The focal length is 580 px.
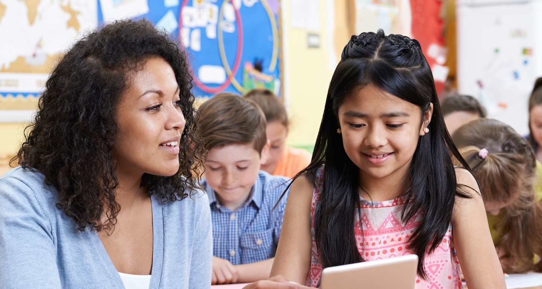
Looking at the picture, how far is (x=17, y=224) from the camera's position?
3.23 feet

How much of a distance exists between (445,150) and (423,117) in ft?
0.39

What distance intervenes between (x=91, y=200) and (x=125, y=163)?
104mm

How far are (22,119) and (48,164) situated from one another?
1.72 m

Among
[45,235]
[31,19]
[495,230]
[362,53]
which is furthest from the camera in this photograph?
[31,19]

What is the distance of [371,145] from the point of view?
3.76 ft

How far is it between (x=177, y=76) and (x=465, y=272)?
29.1 inches

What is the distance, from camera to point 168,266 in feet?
3.87

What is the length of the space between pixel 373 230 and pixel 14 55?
1.94 meters

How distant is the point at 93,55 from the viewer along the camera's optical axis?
3.63 feet

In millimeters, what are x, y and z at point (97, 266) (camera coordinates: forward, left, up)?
(1079, 323, -228)

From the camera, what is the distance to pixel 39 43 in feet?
8.67

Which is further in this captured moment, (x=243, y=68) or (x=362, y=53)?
(x=243, y=68)

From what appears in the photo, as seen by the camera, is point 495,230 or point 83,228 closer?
point 83,228

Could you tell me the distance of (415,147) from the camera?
1219 millimetres

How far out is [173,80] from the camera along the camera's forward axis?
116 cm

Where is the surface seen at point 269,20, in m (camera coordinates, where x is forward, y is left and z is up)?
(3.80, 0.01, 0.81)

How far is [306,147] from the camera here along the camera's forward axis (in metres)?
4.08

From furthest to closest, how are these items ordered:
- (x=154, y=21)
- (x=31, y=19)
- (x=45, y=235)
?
(x=154, y=21) → (x=31, y=19) → (x=45, y=235)

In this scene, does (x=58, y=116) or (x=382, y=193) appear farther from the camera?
(x=382, y=193)

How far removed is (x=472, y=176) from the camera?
1319 mm

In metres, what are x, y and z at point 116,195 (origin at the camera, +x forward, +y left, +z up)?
(1.19, 0.32, -0.10)

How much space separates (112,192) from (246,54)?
104 inches
